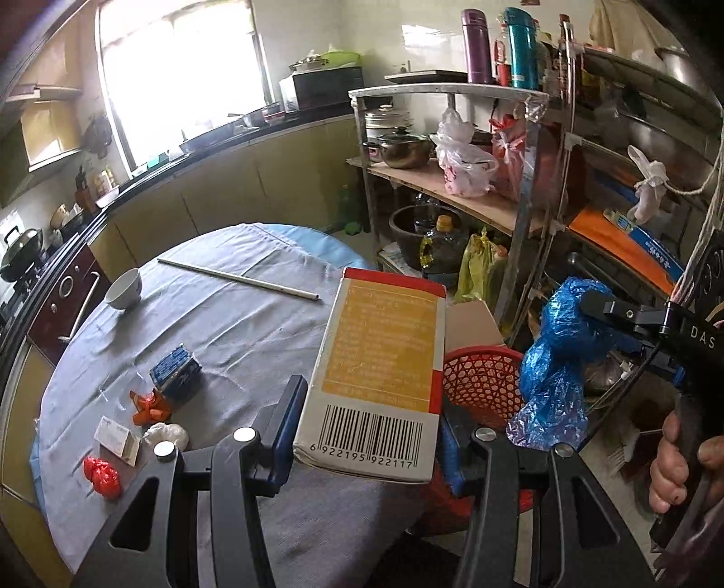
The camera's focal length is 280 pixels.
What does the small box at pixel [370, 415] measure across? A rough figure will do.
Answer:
4 cm wide.
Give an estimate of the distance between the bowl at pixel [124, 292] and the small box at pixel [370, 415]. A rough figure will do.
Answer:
It's about 63 cm.
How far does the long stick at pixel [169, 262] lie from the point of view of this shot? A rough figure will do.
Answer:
It's 59 cm away.
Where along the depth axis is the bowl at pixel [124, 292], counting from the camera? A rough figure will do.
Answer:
It's 44 cm away.
